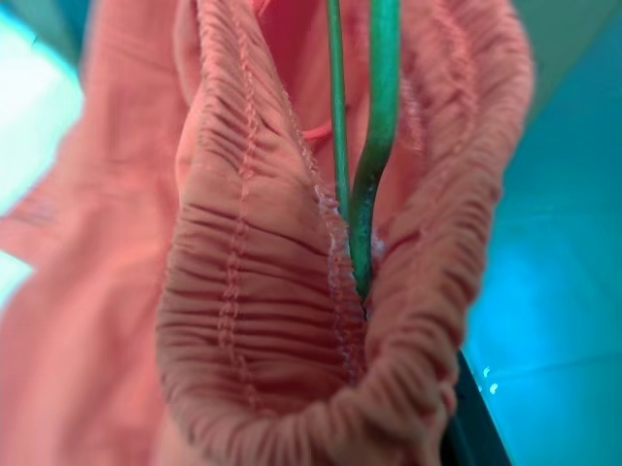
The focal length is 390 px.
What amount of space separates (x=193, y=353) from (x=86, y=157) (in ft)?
0.460

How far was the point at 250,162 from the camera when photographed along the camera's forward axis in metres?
0.087

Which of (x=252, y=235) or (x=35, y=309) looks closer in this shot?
(x=252, y=235)

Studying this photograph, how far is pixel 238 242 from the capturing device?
0.085 metres

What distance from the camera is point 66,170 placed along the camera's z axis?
19.1 centimetres

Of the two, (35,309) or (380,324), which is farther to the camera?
(35,309)

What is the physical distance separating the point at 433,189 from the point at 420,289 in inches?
1.09

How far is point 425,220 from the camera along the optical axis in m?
0.102

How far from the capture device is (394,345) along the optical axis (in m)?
0.094

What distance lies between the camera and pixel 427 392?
9.1 cm

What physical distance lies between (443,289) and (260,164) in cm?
5.5

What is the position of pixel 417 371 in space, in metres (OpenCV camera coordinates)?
(0.027, 0.034, 0.092)

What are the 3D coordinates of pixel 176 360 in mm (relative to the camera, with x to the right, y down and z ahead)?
(-34, 33, 96)

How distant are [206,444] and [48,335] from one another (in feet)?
0.486

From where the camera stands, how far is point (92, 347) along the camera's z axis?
176 millimetres

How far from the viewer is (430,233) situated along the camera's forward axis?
10.1 centimetres
